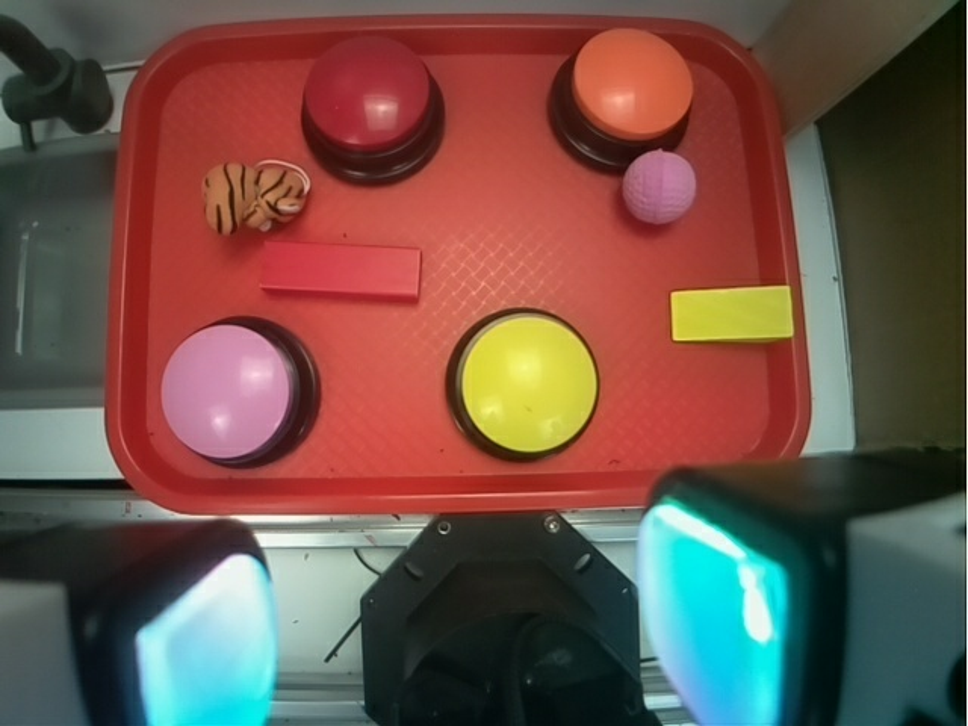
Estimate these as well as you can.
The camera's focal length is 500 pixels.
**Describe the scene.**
A red tray holds four round domed buttons on black bases, coloured dark red, orange, pinkish purple and yellow. Also on the tray are a red block, a yellow block, a small textured purple ball and a small tiger-striped figure. Blurry gripper fingers with glowing blue-green pads show at the bottom of the view.

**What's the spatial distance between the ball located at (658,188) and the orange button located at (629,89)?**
about 6.0 centimeters

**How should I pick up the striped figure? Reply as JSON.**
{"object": "tiger-striped figure", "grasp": "close the fingers gently around the body", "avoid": "snagging the thin white loop", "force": "light"}

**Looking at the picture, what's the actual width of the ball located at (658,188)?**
about 4.2 centimeters

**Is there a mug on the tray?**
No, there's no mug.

